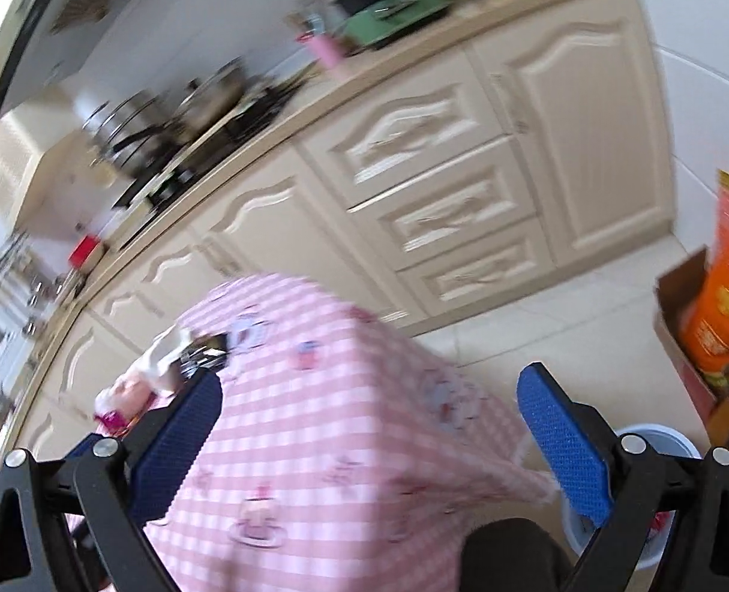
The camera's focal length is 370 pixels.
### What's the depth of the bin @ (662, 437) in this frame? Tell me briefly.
Depth: 0.422 m.

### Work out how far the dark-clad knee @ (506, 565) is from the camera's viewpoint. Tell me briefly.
Maybe 0.284 m.

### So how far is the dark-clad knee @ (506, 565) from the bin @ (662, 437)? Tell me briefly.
Roughly 0.364 m.

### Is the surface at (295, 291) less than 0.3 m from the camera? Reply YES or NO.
NO.

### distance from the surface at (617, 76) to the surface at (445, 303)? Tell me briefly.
roughly 0.768 m

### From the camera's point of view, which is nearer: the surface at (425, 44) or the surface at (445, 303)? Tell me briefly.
The surface at (425, 44), it seems.

